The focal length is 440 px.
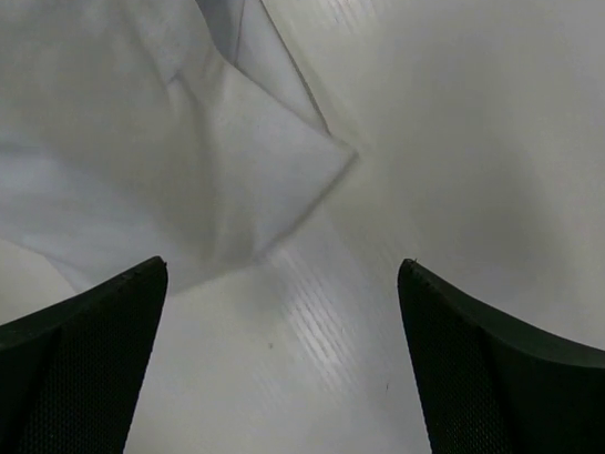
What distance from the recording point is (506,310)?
0.733 feet

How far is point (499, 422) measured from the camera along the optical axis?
75mm

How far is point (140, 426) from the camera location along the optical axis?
302 millimetres

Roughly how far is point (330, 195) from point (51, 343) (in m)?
0.149

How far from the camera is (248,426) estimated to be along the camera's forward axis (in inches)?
11.24

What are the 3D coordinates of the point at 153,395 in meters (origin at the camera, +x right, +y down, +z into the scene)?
(-0.098, 0.111, 0.287)

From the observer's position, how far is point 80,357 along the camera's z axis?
92 mm

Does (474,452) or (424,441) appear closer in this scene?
(474,452)

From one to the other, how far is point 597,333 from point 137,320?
22.1cm

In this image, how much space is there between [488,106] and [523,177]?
1.45 inches

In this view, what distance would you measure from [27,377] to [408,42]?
17.3 cm

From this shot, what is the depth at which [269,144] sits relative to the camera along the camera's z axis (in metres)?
0.206

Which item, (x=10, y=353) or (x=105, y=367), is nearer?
(x=10, y=353)

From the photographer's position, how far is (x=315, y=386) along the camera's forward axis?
0.863ft

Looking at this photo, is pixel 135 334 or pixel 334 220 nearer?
pixel 135 334

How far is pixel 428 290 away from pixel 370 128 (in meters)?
0.103

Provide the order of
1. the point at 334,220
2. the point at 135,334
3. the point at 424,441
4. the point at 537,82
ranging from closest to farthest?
the point at 135,334
the point at 537,82
the point at 334,220
the point at 424,441

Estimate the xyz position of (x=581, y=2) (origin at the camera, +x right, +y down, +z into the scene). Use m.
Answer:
(0.108, -0.087, 0.165)

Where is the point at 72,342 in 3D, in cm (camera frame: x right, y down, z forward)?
(-4.7, 2.3, 8.8)

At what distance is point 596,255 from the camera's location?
20.5 centimetres

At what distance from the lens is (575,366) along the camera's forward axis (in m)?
0.059

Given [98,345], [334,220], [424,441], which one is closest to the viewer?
[98,345]

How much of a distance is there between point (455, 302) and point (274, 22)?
14.2 cm
